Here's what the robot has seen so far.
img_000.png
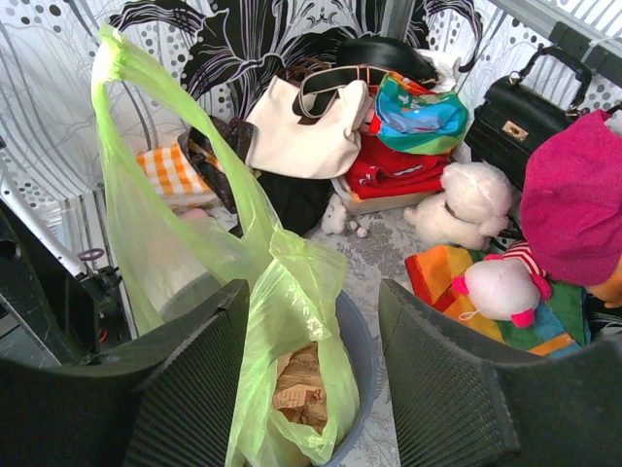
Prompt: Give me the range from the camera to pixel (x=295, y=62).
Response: 86.2 centimetres

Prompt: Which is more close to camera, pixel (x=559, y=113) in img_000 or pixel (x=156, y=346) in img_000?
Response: pixel (x=156, y=346) in img_000

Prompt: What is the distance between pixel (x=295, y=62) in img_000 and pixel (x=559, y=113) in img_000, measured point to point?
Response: 55.1 centimetres

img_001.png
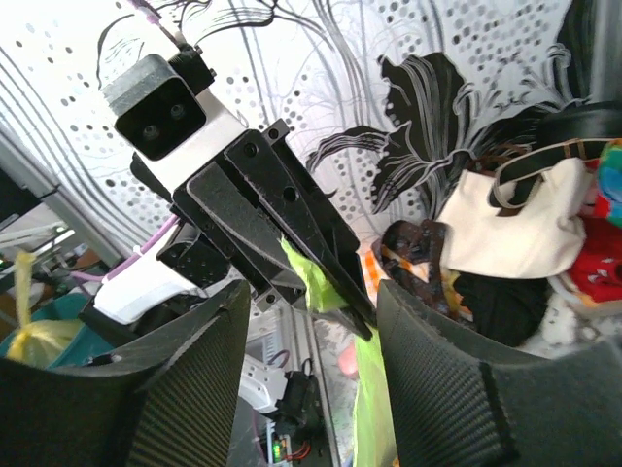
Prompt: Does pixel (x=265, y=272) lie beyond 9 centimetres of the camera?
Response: yes

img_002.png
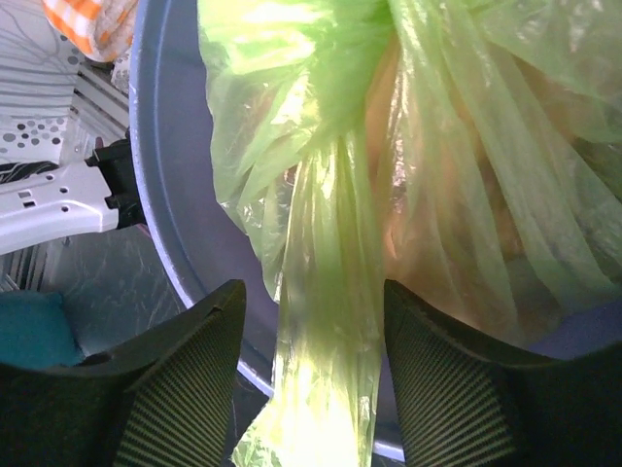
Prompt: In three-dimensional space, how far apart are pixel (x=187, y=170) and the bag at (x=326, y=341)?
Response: 11.2 centimetres

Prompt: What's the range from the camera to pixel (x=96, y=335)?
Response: 69.7 centimetres

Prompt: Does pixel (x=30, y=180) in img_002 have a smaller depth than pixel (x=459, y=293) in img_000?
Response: yes

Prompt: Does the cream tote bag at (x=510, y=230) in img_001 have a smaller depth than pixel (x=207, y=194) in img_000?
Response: yes

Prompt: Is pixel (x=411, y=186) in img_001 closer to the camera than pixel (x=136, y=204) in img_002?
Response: no

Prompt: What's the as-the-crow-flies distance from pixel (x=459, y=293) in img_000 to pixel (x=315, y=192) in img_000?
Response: 34.8 centimetres

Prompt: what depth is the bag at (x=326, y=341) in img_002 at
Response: 13.5 centimetres

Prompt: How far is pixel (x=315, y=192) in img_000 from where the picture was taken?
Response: 80.4 centimetres

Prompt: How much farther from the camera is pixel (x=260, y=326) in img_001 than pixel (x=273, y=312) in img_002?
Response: 76.8 centimetres

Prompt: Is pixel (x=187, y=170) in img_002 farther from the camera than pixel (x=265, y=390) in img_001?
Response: no

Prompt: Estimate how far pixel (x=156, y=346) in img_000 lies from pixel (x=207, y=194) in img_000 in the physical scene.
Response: 76.0 centimetres

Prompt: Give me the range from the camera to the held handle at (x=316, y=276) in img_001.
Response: 17.8 centimetres

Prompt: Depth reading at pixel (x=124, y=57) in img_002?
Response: 52.9 centimetres

